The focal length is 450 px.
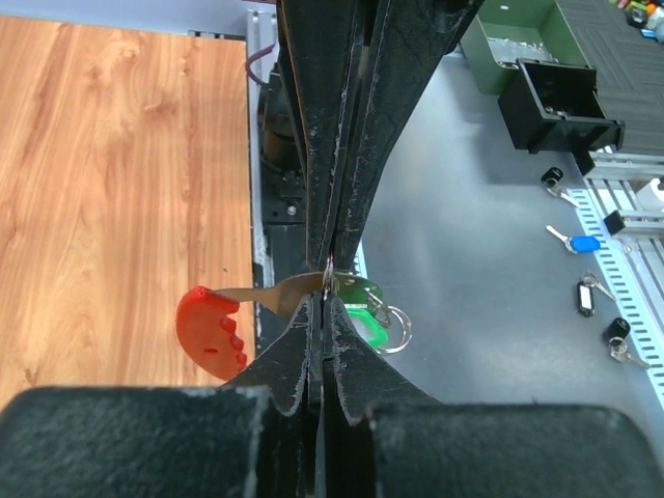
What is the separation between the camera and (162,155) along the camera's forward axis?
1.805 ft

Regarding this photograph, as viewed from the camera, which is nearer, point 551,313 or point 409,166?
point 551,313

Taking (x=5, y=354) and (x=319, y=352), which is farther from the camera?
(x=5, y=354)

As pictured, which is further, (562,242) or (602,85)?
(602,85)

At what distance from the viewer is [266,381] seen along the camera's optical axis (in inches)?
3.19

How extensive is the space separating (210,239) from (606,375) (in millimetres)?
489

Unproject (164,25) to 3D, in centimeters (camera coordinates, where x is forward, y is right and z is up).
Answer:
(71.0, -26.8, 35.7)

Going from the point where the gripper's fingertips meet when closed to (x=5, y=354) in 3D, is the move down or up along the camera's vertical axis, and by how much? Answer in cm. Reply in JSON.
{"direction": "down", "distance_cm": 7.8}

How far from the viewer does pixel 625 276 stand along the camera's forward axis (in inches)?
24.11

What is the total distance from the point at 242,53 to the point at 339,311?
0.646 m

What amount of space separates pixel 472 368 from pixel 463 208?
0.222 m

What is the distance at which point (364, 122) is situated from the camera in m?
0.111

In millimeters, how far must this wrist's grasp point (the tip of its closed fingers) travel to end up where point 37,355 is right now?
383

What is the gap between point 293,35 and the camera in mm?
99

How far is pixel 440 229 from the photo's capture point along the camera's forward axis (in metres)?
0.582

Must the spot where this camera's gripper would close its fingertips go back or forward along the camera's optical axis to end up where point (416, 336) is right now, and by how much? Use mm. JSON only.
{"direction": "forward", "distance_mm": 350}

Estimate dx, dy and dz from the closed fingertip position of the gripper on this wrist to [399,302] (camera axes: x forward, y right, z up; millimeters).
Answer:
(367, 81, -42)

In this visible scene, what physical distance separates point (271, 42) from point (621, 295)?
62.5cm

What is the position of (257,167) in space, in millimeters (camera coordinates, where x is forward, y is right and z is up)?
(567, -94, 103)

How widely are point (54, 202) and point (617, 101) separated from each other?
271.7 cm

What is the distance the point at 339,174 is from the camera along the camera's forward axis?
0.393 ft

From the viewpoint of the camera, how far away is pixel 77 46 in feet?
2.001

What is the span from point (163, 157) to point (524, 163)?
20.31 inches

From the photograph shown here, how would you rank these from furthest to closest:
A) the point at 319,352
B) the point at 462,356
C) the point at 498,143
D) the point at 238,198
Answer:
the point at 498,143, the point at 238,198, the point at 462,356, the point at 319,352

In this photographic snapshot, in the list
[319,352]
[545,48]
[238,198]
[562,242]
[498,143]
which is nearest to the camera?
[319,352]

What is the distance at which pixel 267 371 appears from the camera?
0.282 ft

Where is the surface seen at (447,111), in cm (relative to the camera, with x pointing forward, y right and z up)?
(70.3, 18.0, 21.4)
